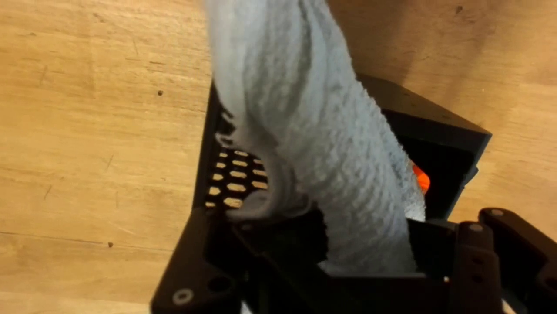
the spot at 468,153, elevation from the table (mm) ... 129
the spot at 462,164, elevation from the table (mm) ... 128
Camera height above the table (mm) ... 273
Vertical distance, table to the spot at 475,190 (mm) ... 0
